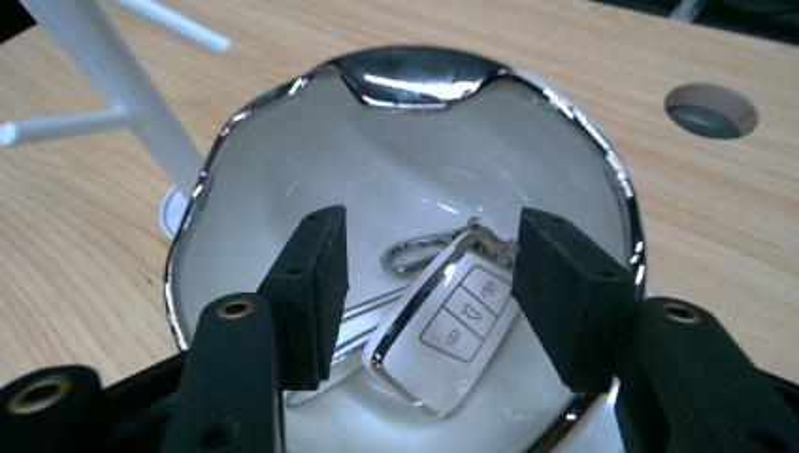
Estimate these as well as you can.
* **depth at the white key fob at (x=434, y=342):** 0.14 m
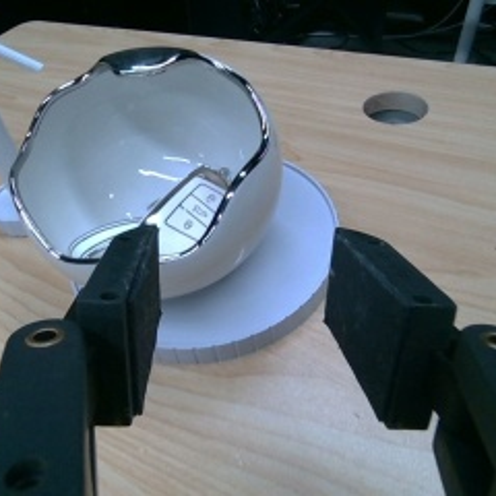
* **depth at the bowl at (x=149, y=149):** 0.28 m
